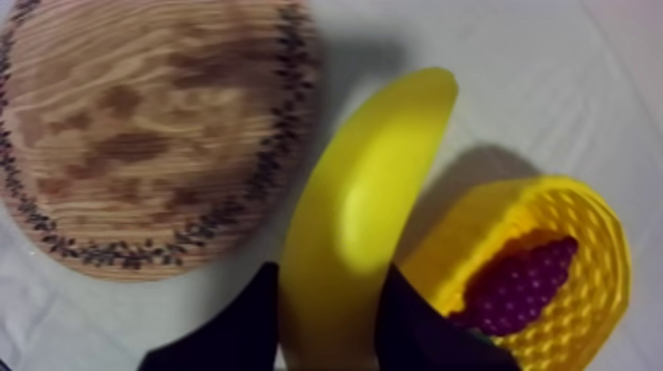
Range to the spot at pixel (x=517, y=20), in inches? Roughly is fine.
12 in
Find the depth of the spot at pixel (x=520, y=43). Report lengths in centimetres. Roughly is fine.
30 cm
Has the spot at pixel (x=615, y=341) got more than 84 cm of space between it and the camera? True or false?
false
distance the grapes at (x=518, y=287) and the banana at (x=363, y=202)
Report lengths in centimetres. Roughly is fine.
24 cm
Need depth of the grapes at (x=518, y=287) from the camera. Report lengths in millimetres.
282 mm
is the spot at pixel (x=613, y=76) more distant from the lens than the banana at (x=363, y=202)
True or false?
true
